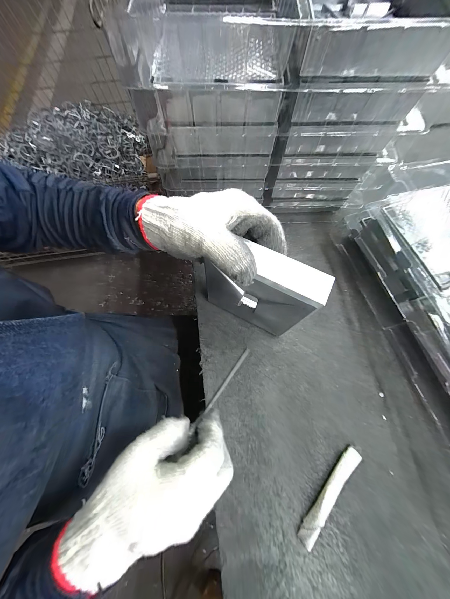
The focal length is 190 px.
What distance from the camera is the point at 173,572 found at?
844 mm

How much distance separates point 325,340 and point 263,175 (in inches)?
10.80

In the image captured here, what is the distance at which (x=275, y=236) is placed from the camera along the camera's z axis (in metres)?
0.200

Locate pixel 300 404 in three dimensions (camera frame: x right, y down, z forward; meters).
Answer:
(0.107, 0.149, 0.271)

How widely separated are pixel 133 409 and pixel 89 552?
0.496ft

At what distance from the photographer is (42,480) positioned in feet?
0.544

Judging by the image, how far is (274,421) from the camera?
0.267 m

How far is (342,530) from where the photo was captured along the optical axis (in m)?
0.230

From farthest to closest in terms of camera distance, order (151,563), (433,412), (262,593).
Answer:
(151,563)
(433,412)
(262,593)

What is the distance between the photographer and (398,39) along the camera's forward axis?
16.7 centimetres

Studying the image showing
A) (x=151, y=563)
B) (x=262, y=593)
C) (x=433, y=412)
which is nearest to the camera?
(x=262, y=593)

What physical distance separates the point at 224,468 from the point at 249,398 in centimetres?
9.3

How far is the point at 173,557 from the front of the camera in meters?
0.848

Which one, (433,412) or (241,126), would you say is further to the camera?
(433,412)

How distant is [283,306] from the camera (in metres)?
0.211

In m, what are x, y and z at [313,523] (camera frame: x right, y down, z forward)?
(0.103, 0.260, 0.223)

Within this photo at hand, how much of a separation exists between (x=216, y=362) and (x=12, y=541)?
0.745 ft

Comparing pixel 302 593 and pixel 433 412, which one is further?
pixel 433 412

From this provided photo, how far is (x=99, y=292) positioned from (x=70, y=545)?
1212 mm

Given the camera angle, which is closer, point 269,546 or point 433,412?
point 269,546

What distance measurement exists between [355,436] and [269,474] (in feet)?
0.410

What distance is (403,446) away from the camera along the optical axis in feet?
0.838

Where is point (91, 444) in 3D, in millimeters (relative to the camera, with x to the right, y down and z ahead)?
(-178, 194, 255)
